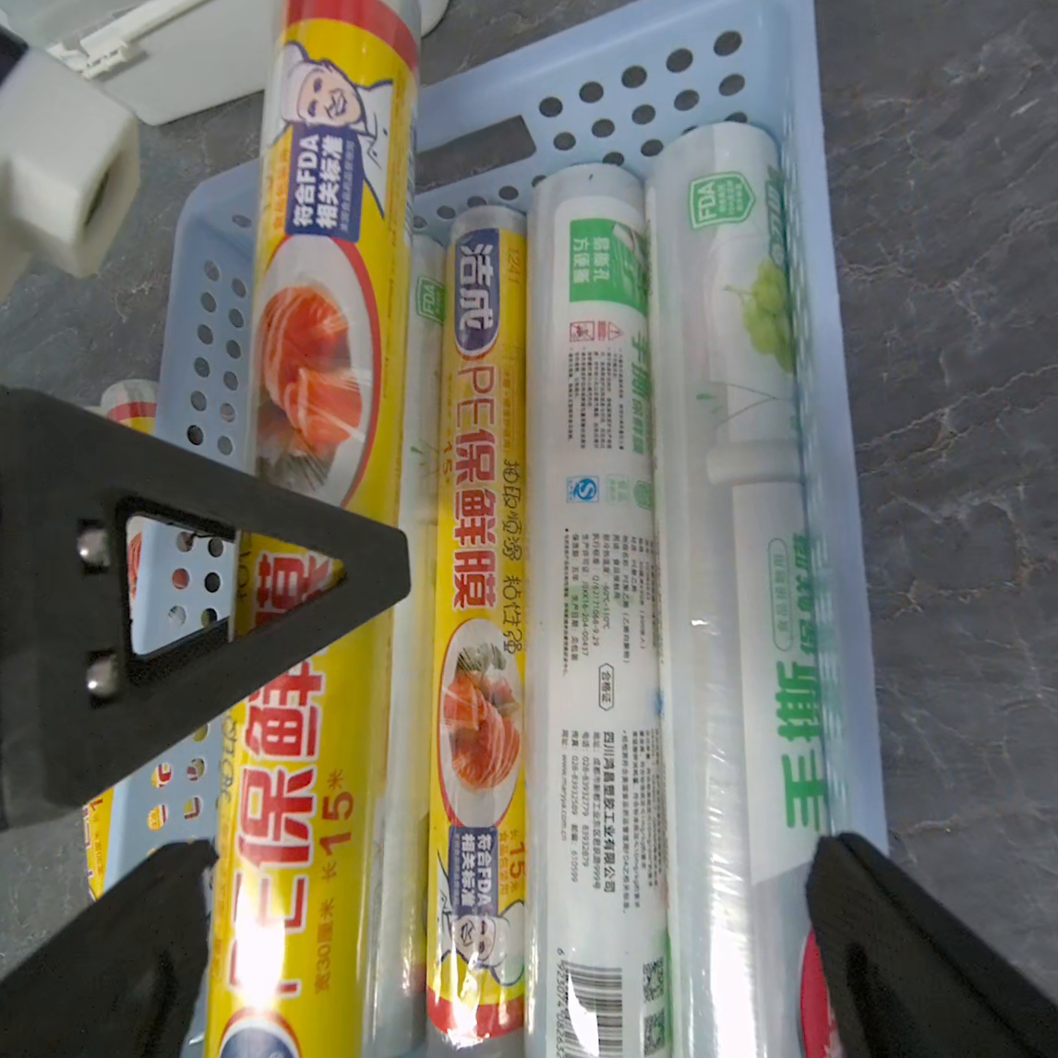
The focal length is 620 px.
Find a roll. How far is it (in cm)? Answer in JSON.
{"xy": [600, 1021], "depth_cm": 18.7}
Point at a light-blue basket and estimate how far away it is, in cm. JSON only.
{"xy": [667, 66], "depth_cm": 20.9}
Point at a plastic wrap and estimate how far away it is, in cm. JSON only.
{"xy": [748, 771], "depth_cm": 18.3}
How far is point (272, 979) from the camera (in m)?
0.14
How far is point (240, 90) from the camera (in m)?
0.40
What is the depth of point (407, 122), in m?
0.18
